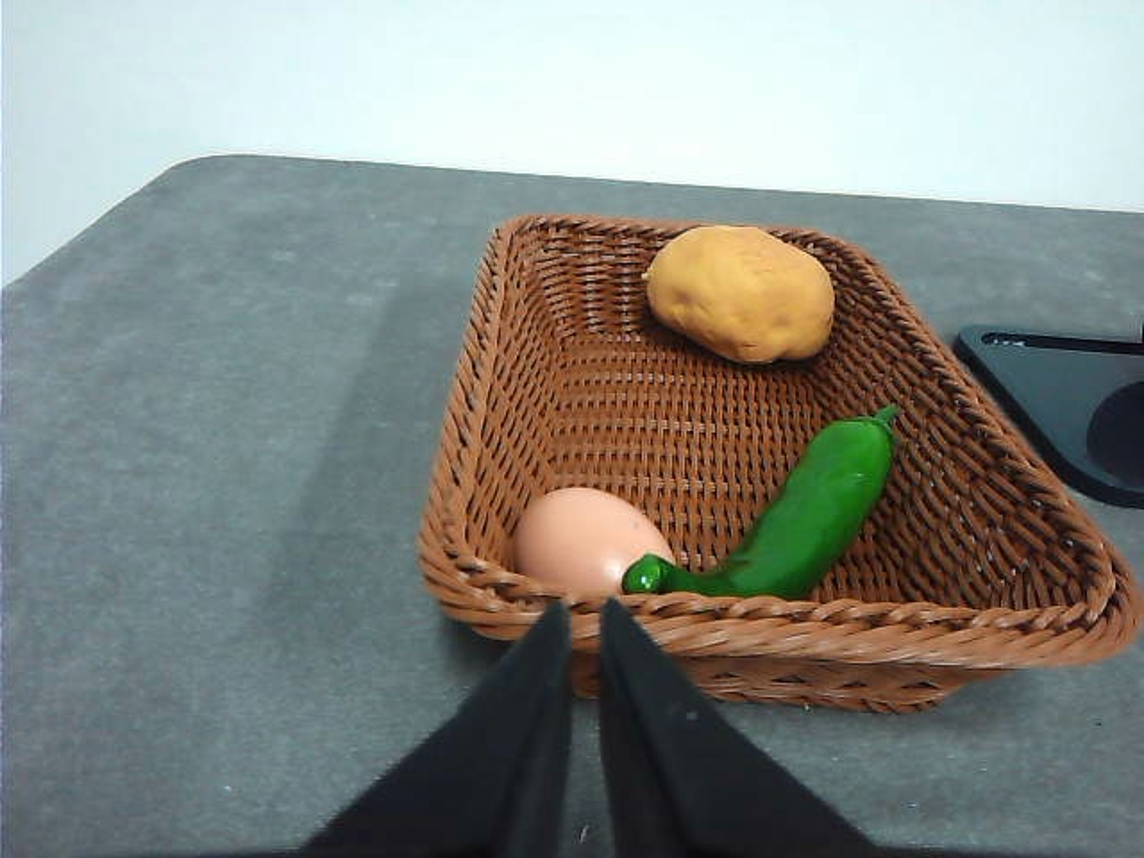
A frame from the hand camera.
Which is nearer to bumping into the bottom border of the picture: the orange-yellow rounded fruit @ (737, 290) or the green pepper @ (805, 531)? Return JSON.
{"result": "the green pepper"}

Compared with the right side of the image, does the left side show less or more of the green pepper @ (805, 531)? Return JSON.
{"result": "less"}

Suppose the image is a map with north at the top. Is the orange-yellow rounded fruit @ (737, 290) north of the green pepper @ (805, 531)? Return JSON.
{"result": "yes"}

